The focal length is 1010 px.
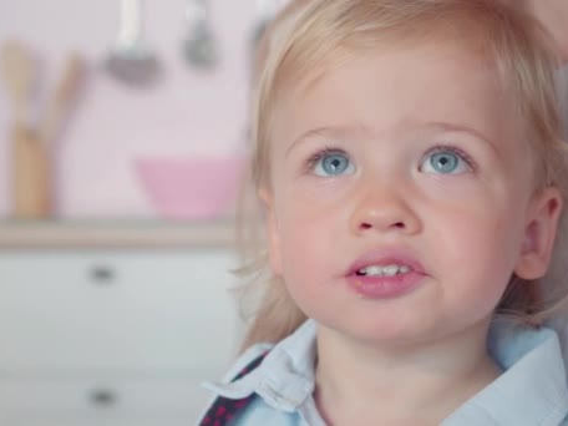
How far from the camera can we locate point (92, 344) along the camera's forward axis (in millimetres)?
2055

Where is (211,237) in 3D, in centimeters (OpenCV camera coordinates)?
(-14, 5, 198)

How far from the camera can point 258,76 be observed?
0.91 m

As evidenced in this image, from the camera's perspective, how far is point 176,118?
2581 millimetres

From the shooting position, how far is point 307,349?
899 mm

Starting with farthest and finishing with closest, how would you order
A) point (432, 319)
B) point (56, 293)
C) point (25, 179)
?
point (25, 179) > point (56, 293) > point (432, 319)

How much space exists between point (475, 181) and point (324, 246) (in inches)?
4.8

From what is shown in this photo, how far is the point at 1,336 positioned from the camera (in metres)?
2.06

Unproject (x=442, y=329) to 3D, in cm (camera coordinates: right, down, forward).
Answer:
(12, 9, 74)

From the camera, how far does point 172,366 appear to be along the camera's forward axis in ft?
6.70

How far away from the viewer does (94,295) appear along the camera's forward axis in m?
2.05

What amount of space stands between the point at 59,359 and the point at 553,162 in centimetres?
147

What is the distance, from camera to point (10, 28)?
260 cm

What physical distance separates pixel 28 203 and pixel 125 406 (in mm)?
627

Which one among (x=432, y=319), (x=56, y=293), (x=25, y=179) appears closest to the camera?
(x=432, y=319)

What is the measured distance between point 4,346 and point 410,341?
1490mm

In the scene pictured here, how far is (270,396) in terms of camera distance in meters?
0.85

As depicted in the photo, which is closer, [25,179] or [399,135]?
[399,135]

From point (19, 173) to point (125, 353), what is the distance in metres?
0.63

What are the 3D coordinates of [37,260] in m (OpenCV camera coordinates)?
(-0.50, 0.10, 2.04)

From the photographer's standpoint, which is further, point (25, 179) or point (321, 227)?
point (25, 179)

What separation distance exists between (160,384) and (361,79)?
1405 mm
